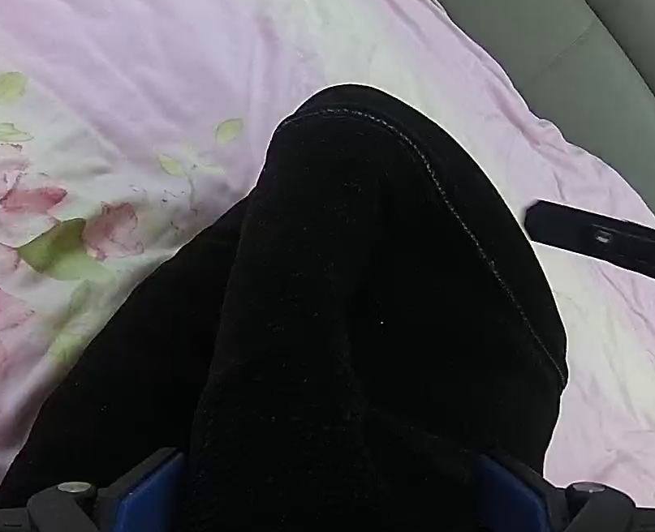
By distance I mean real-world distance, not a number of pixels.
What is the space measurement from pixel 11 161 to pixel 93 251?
0.06 m

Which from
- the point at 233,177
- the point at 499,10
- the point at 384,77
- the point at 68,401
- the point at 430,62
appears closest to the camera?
the point at 68,401

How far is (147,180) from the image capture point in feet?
1.02

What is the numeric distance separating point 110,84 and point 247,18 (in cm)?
18.9

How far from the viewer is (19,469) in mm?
172

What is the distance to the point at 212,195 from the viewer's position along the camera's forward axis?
13.66 inches

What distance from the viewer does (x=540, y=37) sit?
1.15m

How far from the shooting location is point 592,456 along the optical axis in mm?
546

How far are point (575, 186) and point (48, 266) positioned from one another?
0.93 metres

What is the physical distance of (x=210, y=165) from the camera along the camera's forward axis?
1.176 feet

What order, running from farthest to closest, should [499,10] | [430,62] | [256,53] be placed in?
[499,10] → [430,62] → [256,53]

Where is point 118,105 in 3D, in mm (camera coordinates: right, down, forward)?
(-119, -94, 323)

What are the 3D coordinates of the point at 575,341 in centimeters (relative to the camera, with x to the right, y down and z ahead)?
(29.8, 8.7, 67.4)

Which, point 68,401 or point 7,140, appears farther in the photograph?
point 7,140

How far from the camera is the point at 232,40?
440 mm

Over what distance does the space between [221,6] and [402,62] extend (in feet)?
0.95

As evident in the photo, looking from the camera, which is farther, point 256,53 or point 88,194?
point 256,53

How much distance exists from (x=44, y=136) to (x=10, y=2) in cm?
10.4

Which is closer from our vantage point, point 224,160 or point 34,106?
point 34,106

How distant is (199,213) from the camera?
0.33 meters

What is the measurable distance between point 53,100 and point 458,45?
742 mm

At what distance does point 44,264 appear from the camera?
23.6cm

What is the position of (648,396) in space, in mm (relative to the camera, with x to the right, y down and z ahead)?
(450, 177, 743)
